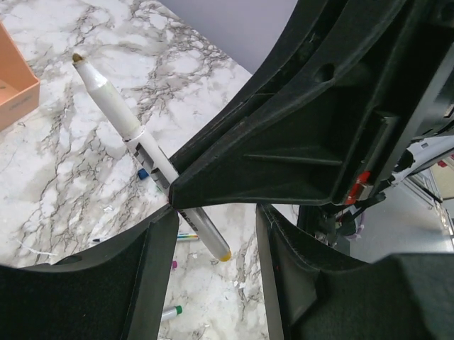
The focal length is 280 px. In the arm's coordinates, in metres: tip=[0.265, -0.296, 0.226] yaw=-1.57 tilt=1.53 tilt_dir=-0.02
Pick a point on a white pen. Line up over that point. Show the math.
White pen: at (139, 141)
Going straight down, the gripper lands at: (216, 208)
Gap right in the image ≈ -0.049 m
Gap up in the image ≈ 0.005 m
Image right, in the arm's axes = (cos(yaw), sin(yaw)) = (cos(-1.57), sin(-1.57)) = (0.001, -1.000)
Image up, in the arm's axes = (-sin(yaw), cos(yaw)) = (1.000, 0.001)
Move = gap right × image right + gap up × image up = -0.049 × (0.001, -1.000) + 0.005 × (1.000, 0.001) = (0.005, 0.049) m
Target = tip + move = (0.265, -0.296) + (0.005, 0.049) = (0.270, -0.247) m
Length of the move = √(0.005² + 0.049²) = 0.049 m
Lined up before moving (within 0.02 m)? 0.049 ≥ 0.02, so no
